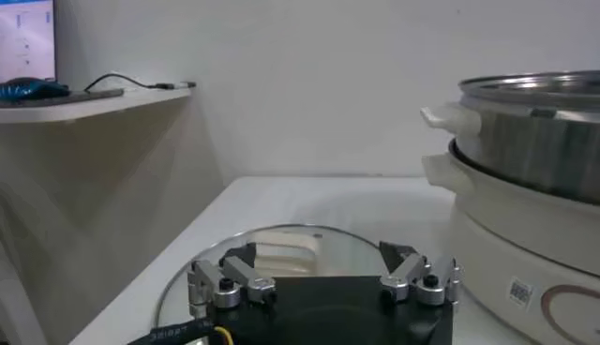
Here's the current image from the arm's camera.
Query: Can you tell how far the point at (218, 208) is from the camera?
A) 0.576 m
B) 0.854 m
C) 0.388 m
Result: A)
Query: Can you tell how far the point at (61, 313) is from the camera?
A) 1.016 m
B) 0.647 m
Result: A)
Query: Can you tell how far the point at (555, 269) is from the camera?
A) 0.435 m
B) 0.778 m
C) 0.243 m
Result: C)
Query: Can you tell how far the point at (467, 211) is from the camera?
A) 0.165 m
B) 0.085 m
C) 0.622 m
D) 0.320 m
Result: D)
